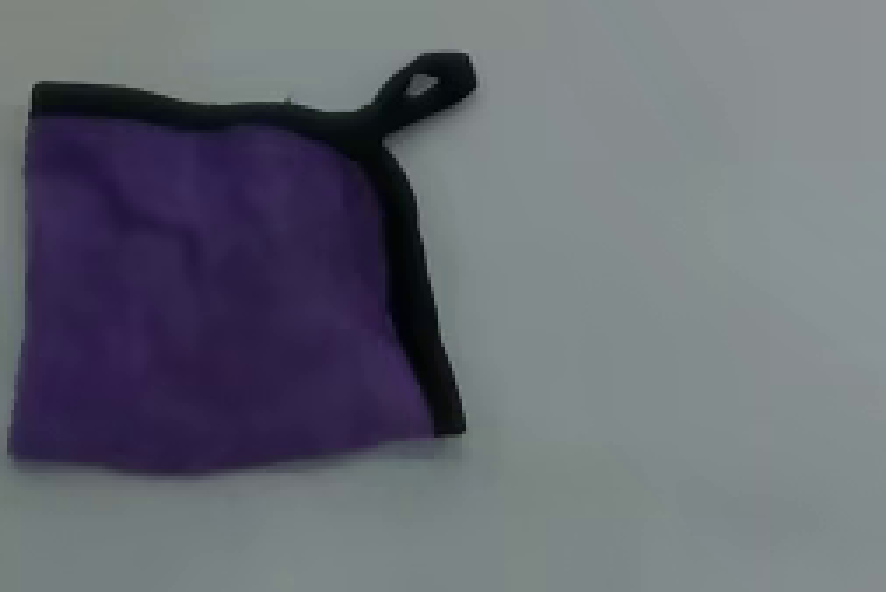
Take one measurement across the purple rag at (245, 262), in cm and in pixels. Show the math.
True size: about 10.5 cm
Edge pixels: (29, 262), (421, 262)
Size in the image = 421 - 29 = 392 px
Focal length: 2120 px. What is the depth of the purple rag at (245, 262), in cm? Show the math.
Depth = focal length * true size / size in the image = 2120 * 10.5 / 392 = 56.8 cm
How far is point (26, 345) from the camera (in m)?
0.558
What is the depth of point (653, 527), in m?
0.545
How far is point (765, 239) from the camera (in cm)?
59.0
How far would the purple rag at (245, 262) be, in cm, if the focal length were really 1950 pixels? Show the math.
Depth = focal length * true size / size in the image = 1950 * 10.5 / 392 = 52.2 cm
